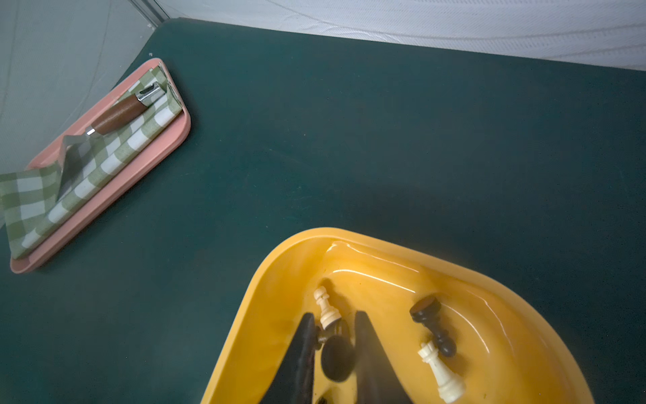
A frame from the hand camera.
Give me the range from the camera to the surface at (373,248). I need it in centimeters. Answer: 14.0
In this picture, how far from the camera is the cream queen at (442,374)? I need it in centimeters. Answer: 14.2
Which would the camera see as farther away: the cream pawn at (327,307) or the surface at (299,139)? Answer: surface at (299,139)
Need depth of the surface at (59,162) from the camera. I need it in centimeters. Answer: 34.5
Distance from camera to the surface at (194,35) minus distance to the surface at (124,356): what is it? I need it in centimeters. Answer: 19.5
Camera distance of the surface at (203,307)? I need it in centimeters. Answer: 22.6
